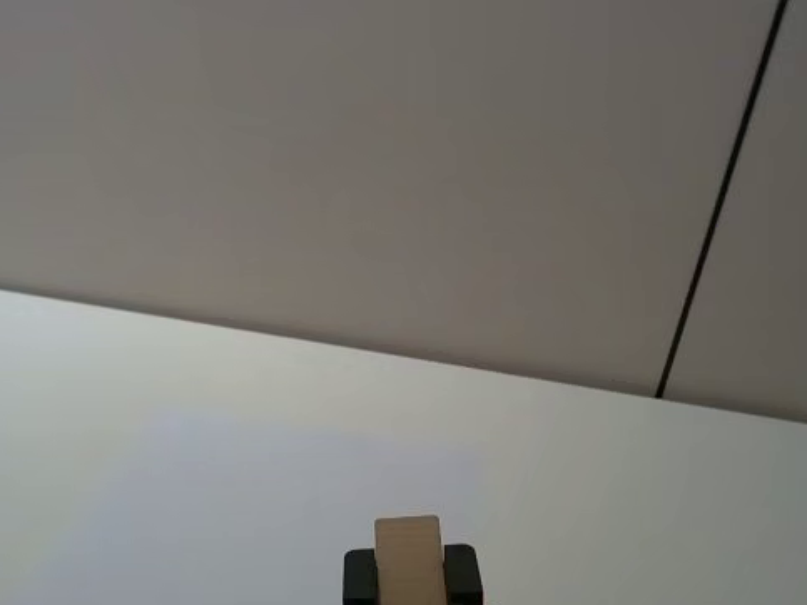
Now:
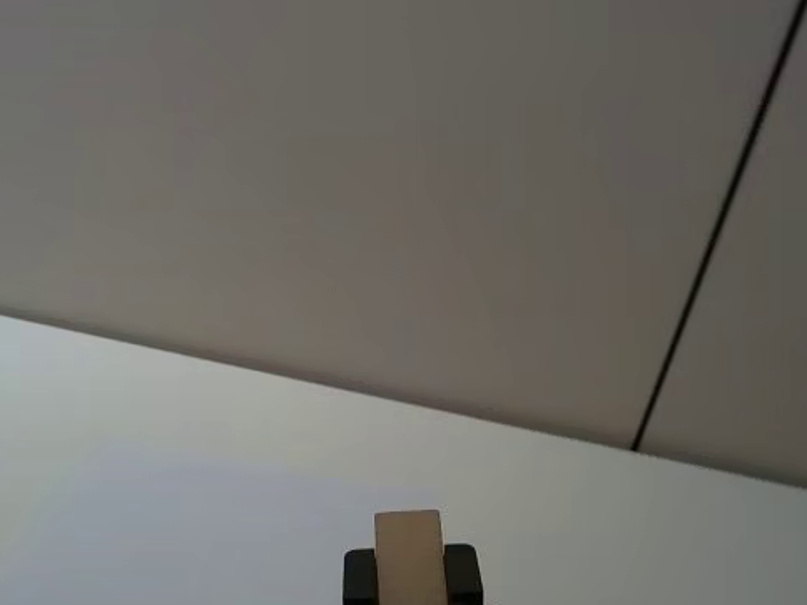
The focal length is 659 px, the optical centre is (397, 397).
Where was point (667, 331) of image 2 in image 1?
[682, 278]
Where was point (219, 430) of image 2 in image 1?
[262, 392]
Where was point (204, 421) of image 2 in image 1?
[248, 385]
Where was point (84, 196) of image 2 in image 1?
[127, 184]
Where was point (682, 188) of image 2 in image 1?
[689, 137]
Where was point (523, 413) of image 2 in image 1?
[548, 369]
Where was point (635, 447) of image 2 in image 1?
[659, 394]
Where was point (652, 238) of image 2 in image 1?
[663, 187]
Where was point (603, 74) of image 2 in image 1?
[609, 34]
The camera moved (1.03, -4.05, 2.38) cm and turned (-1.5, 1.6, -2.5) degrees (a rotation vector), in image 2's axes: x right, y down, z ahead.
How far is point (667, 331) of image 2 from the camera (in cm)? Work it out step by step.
Match in image 1: (682, 278)
Lens distortion: small
Corrected for the turn = (682, 278) rotated by (1.5, -1.6, 2.5) degrees = (667, 274)
Shift in y = 274 - 331 = -57 px
Pixels from centre = 274 - 397 = -123 px
Depth = (focal length * move down - pixels from centre * move ahead) / shift = (659 * (-4.05) - (-123) * 2.38) / (-57) = (-2668.95 - (-292.74)) / (-57) = -2376.21 / (-57) = 41.7 cm
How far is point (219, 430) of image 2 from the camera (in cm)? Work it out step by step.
Match in image 1: (262, 392)
Lens distortion: small
Corrected for the turn = (262, 392) rotated by (1.5, -1.6, 2.5) degrees = (243, 368)
Shift in y = 368 - 430 = -62 px
Pixels from centre = 368 - 397 = -29 px
Depth = (focal length * move down - pixels from centre * move ahead) / shift = (659 * (-4.05) - (-29) * 2.38) / (-62) = (-2668.95 - (-69.02)) / (-62) = -2599.93 / (-62) = 41.9 cm
